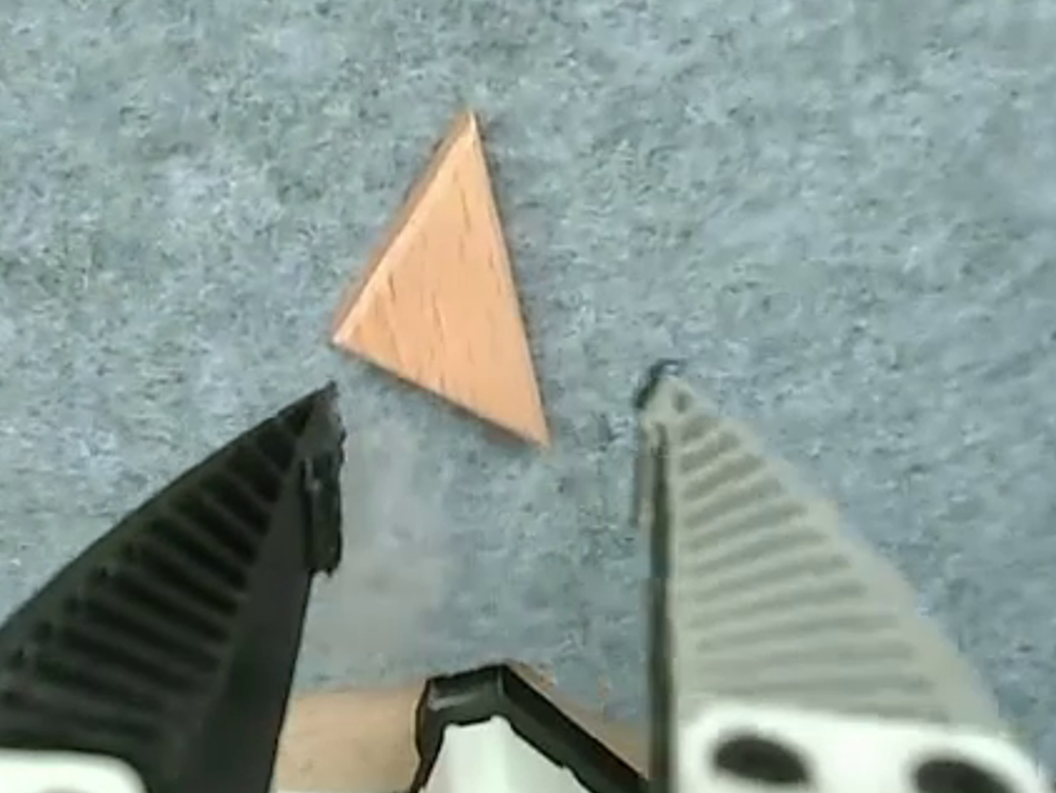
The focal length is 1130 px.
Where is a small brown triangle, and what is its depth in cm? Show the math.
Pixel: (429, 313)
Edge pixels: (336, 315), (511, 276)
Apparent size = √((511 - 336)² + (315 - 276)²) = 179 px
True size ≈ 2.4 cm
Distance = focal length · true size / apparent size = 1130 · 2.4 / 179 = 15.2 cm
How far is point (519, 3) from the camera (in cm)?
13.9
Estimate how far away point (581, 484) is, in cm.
16.4
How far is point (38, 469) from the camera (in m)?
0.165
